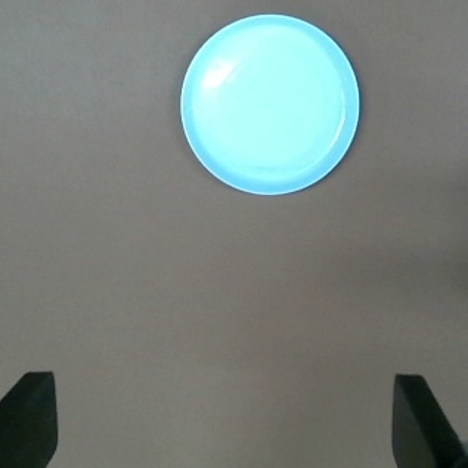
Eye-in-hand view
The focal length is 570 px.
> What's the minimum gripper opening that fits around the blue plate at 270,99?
18.5 cm or so.
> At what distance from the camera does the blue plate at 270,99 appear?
Its depth is about 60.5 cm.
